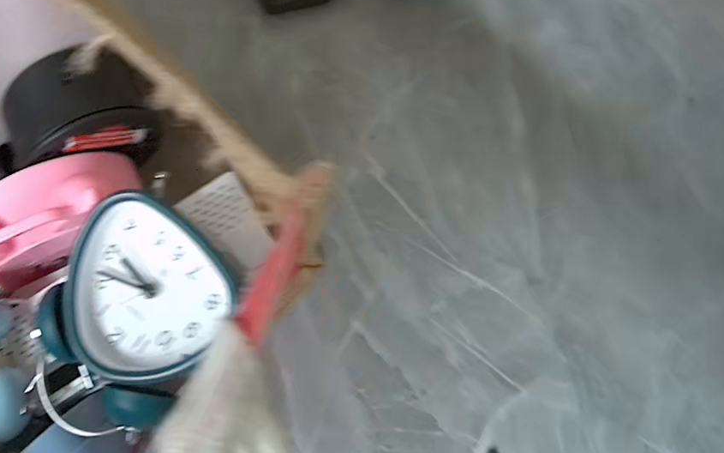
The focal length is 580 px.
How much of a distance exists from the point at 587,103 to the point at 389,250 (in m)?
0.164

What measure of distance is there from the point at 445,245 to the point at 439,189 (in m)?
0.035

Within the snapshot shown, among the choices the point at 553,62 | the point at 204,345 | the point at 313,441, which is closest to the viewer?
the point at 204,345

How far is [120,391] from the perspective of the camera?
25.2 centimetres

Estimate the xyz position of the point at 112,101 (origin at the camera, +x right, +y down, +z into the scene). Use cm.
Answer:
(-13.5, -6.3, 28.8)

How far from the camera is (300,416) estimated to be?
1.217 ft

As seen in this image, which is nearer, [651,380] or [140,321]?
[140,321]

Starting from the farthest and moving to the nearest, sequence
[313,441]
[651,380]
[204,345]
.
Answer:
[651,380] → [313,441] → [204,345]

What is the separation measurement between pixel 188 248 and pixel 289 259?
5.22 inches

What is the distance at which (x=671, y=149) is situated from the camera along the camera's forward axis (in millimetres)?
428

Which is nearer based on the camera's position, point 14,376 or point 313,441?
point 14,376

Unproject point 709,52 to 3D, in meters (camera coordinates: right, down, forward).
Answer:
(0.227, -0.113, 0.444)

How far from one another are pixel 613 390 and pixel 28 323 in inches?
13.44

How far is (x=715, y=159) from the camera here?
0.430 meters

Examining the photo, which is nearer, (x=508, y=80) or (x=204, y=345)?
(x=204, y=345)

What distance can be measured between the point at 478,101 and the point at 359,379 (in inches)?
7.58

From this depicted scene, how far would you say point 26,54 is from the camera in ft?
0.893

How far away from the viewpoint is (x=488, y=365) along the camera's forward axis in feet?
1.279

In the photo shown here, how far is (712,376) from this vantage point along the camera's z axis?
404mm

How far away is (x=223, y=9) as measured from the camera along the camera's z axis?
41.3cm

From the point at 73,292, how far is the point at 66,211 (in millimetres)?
37

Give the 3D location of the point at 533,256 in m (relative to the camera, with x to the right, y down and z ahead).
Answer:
(0.103, 0.016, 0.405)

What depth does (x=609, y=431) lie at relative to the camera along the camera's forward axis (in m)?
0.391
